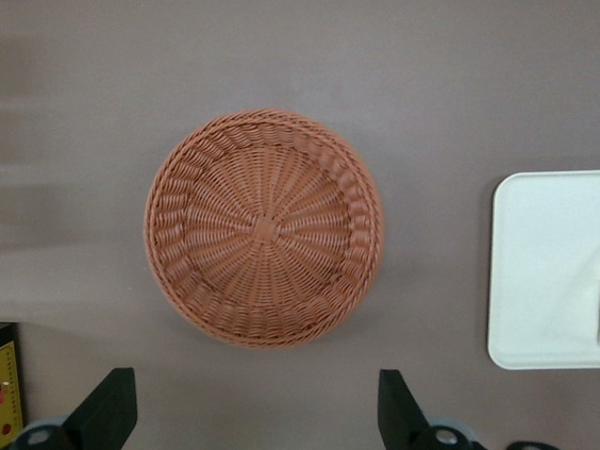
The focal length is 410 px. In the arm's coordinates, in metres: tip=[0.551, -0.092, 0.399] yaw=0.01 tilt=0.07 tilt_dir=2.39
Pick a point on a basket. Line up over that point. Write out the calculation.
Basket: pixel (263, 221)
Where the gripper would land: (295, 248)
Offset right in the image ≈ -0.042 m
Offset up in the image ≈ 0.035 m
Image right, in the arm's axes = (cos(yaw), sin(yaw)) = (cos(0.01), sin(0.01)) = (1.000, 0.010)
Image up, in the arm's axes = (-sin(yaw), cos(yaw)) = (-0.010, 1.000)
Move = offset right × image right + offset up × image up = -0.042 × (1.000, 0.010) + 0.035 × (-0.010, 1.000) = (-0.042, 0.035) m
Goal = tip + move = (0.551, -0.092) + (-0.042, 0.035) = (0.509, -0.057) m
Length of the move = √((-0.042)² + 0.035²) = 0.055 m
Lined up to begin with (within 0.02 m)? 0.055 ≥ 0.02, so no
